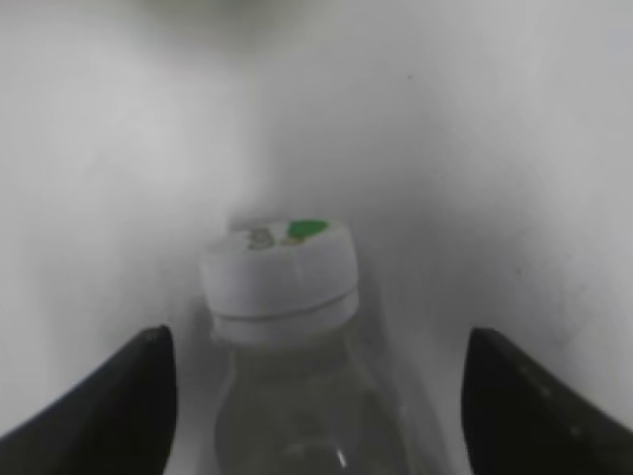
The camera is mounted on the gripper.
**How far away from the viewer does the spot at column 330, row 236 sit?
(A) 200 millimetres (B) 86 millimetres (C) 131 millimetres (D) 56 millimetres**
(C)

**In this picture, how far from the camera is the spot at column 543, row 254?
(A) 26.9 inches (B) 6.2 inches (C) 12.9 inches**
(B)

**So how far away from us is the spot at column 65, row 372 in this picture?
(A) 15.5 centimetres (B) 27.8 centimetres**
(A)

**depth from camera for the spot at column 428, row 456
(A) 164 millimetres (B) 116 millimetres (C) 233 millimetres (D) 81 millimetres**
(A)

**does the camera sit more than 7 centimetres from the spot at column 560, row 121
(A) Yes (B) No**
(A)

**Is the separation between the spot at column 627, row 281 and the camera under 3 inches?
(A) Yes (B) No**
(B)

